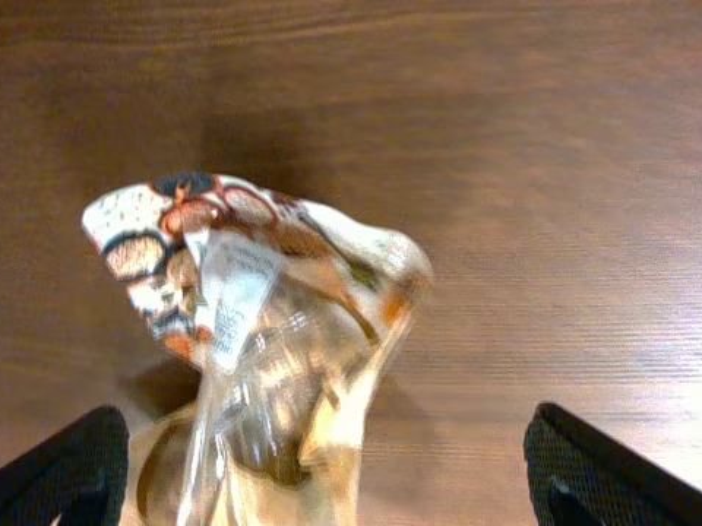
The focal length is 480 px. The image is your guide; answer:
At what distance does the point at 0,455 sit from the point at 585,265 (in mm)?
313

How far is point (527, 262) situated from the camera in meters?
0.186

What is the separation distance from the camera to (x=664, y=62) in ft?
0.521

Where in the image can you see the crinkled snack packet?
(268, 336)

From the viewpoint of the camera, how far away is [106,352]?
226 mm

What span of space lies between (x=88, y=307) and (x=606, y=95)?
23.2 cm

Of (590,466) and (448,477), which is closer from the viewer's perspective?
(590,466)

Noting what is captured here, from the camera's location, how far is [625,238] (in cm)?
17.8

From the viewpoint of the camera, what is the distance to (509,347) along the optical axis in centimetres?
19.8

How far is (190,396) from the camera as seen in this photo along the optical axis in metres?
0.226

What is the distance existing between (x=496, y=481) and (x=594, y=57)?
182mm

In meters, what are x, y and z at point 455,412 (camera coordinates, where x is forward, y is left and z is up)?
(0.211, -0.046, -0.067)

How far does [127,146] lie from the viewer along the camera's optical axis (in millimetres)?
191

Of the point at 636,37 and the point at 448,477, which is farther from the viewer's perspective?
the point at 448,477

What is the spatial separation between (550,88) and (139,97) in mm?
154

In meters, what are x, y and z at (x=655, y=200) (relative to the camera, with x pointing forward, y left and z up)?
(0.173, -0.111, 0.023)

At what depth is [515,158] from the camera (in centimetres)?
17.5

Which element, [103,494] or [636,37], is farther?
[636,37]
